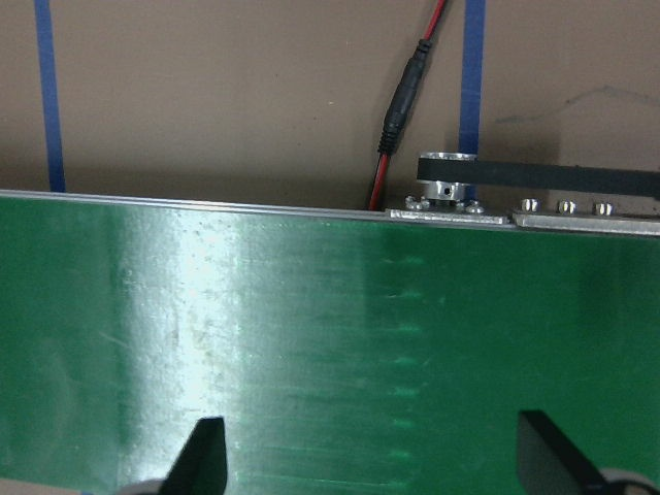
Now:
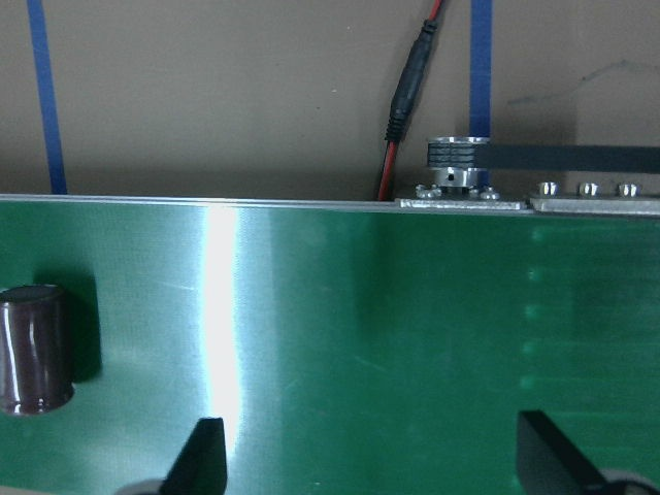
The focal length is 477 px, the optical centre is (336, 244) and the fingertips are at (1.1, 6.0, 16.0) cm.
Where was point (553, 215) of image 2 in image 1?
[533, 230]
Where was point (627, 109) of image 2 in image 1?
[608, 132]
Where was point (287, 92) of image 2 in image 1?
[285, 102]
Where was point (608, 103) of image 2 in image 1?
[591, 126]
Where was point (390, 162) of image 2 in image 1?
[382, 173]
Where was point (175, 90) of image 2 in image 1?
[176, 95]
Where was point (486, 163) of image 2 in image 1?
[472, 179]
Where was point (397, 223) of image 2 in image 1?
[387, 232]
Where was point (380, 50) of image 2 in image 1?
[376, 65]
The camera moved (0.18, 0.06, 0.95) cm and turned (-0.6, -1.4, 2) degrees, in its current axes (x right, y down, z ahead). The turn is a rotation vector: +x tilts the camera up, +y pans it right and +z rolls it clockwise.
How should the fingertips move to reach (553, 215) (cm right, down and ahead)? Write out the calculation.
In image 1: (533, 230)
Lens distortion: small
Without the rotation = (533, 230) rotated by (0.6, 1.4, -2) degrees = (546, 218)
Parallax in x = 546 - 553 = -7 px, too small to triangulate
Depth by eye ≈ 17.6 cm
Right of the camera = (x - centre x) × depth / focal length = (553 - 336) × 17.6 / 477 = 8.0 cm
Down from the camera = (y - centre y) × depth / focal length = (215 - 244) × 17.6 / 477 = -1.1 cm
From the fingertips = (right, down, depth) - fingertips = (8.0, -1.1, 17.6) - (1.1, 6.0, 16.0) = (6.9, -7.1, 1.6) cm
Would closing now pinch that exact spot? no
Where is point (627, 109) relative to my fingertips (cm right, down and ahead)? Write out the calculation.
In image 1: (608, 132)
Lens distortion: small
Without the rotation = (608, 132) rotated by (0.6, 1.4, -2) degrees = (620, 115)
Parallax in x = 620 - 627 = -7 px, too small to triangulate
Depth by eye ≈ 22.8 cm
Right of the camera = (x - centre x) × depth / focal length = (627 - 336) × 22.8 / 477 = 13.9 cm
Down from the camera = (y - centre y) × depth / focal length = (109 - 244) × 22.8 / 477 = -6.5 cm
From the fingertips = (right, down, depth) - fingertips = (13.9, -6.5, 22.8) - (1.1, 6.0, 16.0) = (12.8, -12.5, 6.8) cm
Would closing now pinch that exact spot? no
